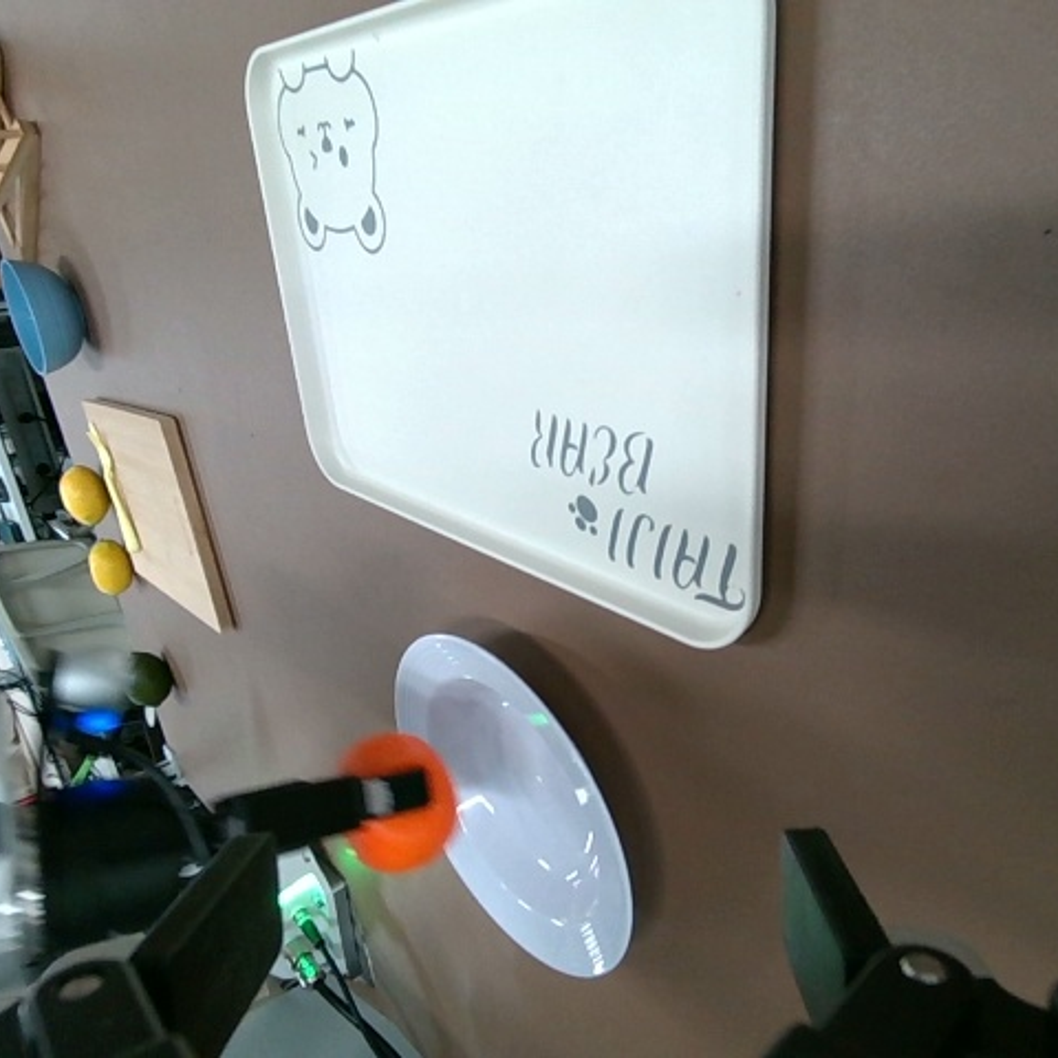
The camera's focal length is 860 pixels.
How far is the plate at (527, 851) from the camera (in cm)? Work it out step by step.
Physical span ~ 21.4 cm
Opposite edges: (445, 636), (588, 978)
Apparent span = sqrt((588 - 445)**2 + (978 - 636)**2) = 371 px
Depth = focal length * physical span / apparent span = 860 * 21.4 / 371 = 49.6 cm
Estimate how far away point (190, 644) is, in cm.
112.3
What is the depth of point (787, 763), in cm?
36.5
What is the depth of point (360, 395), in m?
0.539
